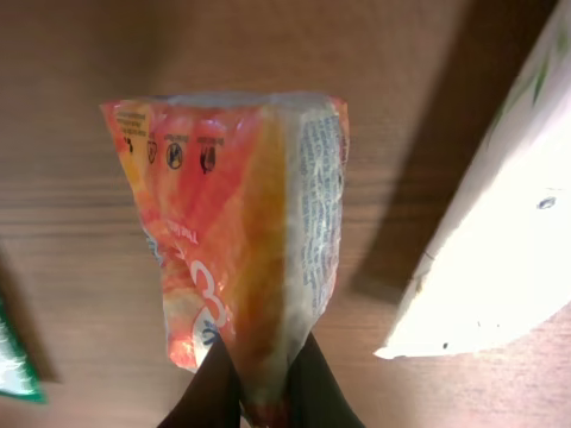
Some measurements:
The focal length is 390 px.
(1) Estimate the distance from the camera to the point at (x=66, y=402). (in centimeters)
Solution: I'd say 30.7 cm.
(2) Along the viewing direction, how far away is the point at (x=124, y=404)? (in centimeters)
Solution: Approximately 29.8 cm.
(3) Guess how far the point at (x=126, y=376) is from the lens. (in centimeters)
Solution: 27.9 cm, roughly.
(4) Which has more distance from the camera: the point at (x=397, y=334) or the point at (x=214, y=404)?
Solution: The point at (x=397, y=334), I'd say.
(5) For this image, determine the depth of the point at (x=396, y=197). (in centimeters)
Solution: 18.6 cm, roughly.
